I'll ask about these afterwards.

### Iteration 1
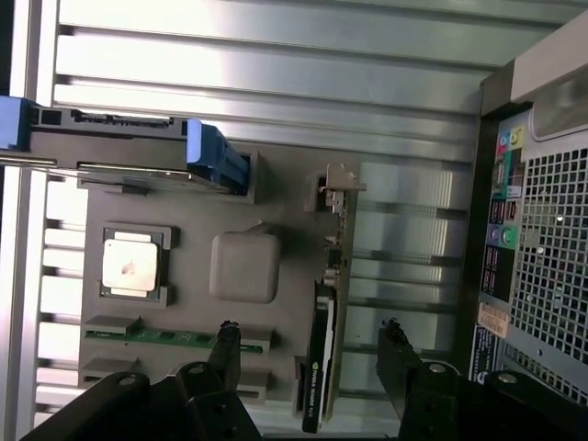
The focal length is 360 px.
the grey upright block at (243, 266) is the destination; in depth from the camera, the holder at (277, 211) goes closer
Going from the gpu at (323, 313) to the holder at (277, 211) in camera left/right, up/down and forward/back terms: 3.2 centimetres left, 6.5 centimetres up and 7.3 centimetres forward.

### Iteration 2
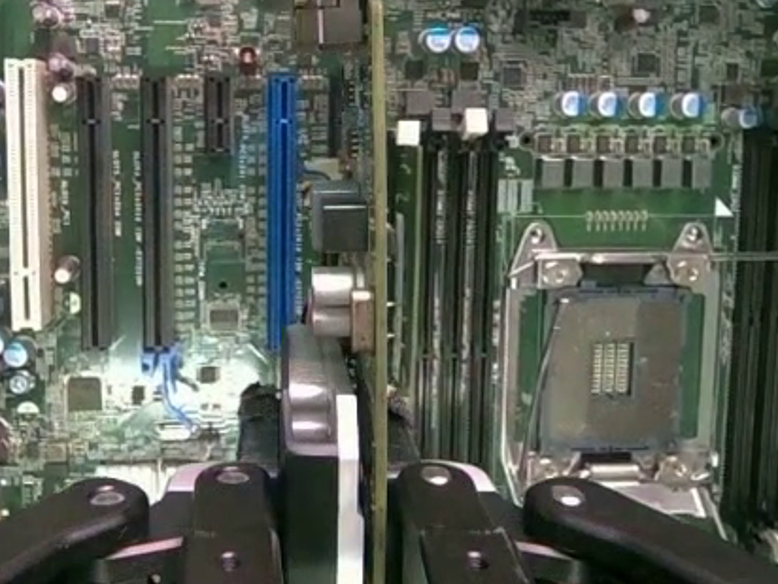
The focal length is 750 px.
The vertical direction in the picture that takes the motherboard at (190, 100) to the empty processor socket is down.
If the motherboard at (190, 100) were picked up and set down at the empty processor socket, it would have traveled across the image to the right.
